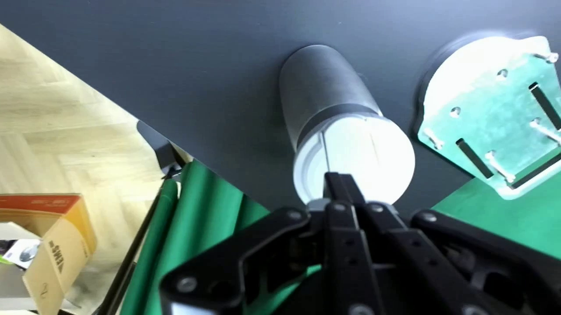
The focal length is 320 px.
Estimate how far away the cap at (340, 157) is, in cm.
22.1
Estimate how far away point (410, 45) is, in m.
0.42
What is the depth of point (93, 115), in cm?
123.5
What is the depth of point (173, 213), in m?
0.76
